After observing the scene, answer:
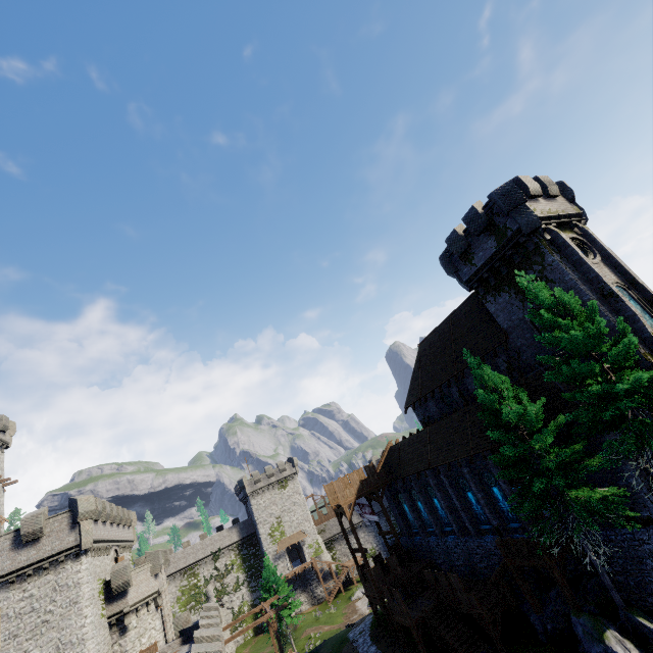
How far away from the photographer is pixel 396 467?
35562mm

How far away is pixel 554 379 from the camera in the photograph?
15.5 m

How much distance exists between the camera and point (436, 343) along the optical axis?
110 feet

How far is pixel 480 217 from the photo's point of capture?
2295 cm

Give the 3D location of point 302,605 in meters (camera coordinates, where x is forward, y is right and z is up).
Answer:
(53.94, -3.96, -46.10)

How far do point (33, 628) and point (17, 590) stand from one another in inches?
114

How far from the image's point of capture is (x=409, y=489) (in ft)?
111

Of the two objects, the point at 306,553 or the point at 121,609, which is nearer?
the point at 121,609

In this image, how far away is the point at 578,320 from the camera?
1523cm

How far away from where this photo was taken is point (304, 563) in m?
57.3

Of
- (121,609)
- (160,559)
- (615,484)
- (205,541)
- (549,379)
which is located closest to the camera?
(549,379)

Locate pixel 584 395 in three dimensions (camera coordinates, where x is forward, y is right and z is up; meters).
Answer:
(13.75, 10.85, -2.90)

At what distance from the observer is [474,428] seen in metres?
25.4

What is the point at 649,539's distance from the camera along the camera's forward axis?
1608 cm

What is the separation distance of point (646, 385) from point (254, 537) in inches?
2540

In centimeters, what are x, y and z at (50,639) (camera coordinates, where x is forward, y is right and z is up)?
(2364, -1998, -2264)

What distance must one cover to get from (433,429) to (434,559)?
13004 millimetres

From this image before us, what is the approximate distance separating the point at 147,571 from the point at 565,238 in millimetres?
44823

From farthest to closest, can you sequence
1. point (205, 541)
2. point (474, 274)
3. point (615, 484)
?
point (205, 541) > point (474, 274) > point (615, 484)

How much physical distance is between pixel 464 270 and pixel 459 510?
19921 mm

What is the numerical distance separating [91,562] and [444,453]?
31.1 metres

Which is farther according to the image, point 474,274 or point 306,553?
point 306,553

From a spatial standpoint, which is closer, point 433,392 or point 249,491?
point 433,392
